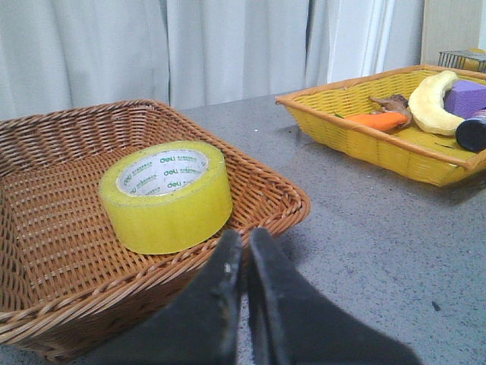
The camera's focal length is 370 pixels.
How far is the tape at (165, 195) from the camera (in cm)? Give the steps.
Actual size: about 10.2 cm
Edge pixels: (109, 217), (227, 178)
Apparent size = sqrt((227 - 109)^2 + (217 - 178)^2) = 124 px
Distance = focal length * actual size / apparent size = 370 * 10.2 / 124 = 30.4 cm
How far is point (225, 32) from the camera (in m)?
0.715
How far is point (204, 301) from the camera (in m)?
0.071
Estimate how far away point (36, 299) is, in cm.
27.5
